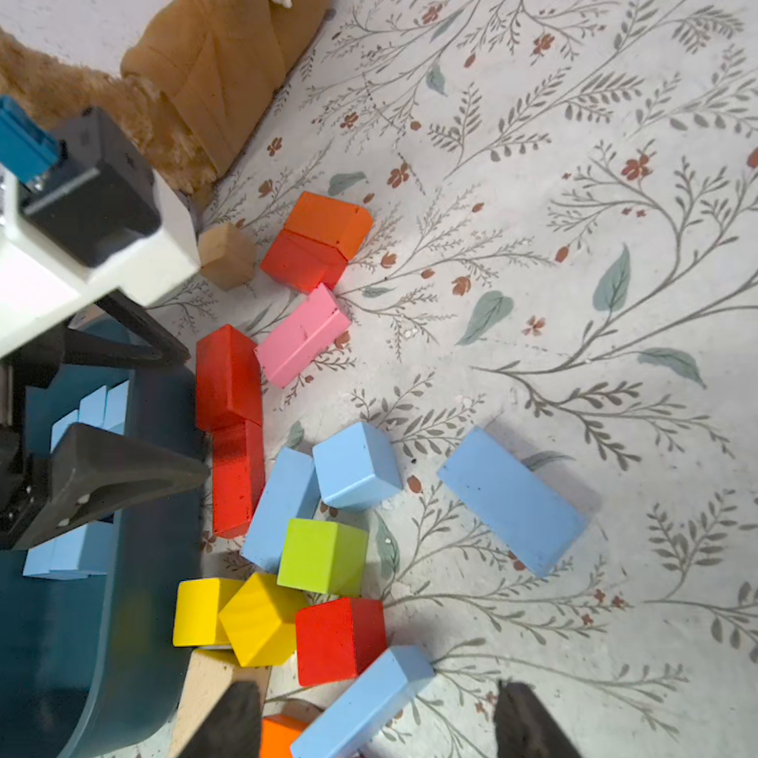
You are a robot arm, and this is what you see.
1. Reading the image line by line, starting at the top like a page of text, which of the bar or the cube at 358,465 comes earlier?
The cube
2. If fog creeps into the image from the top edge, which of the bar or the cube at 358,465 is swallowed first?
The cube
